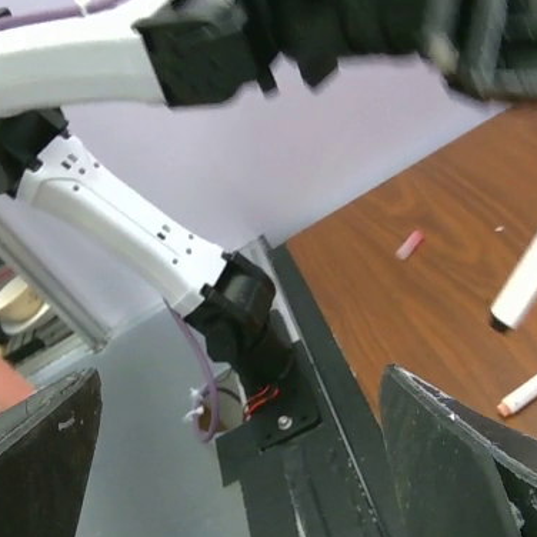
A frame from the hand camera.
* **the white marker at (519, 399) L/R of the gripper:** right
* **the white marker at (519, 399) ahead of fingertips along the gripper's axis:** 6.0 inches
